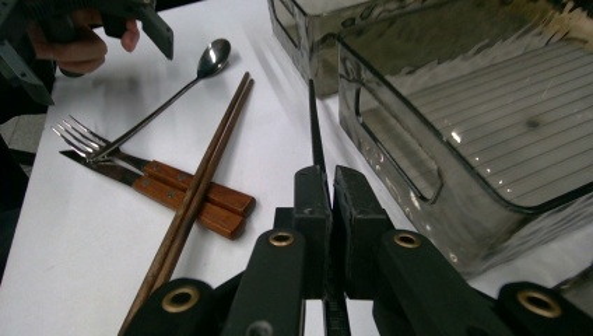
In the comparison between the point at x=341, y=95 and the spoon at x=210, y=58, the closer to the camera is the point at x=341, y=95.
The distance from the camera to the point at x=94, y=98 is 0.33 m.
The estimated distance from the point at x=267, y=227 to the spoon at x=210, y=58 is 0.20 m.
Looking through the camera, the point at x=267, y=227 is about 0.20 m away.
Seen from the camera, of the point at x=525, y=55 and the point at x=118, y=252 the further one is the point at x=525, y=55.
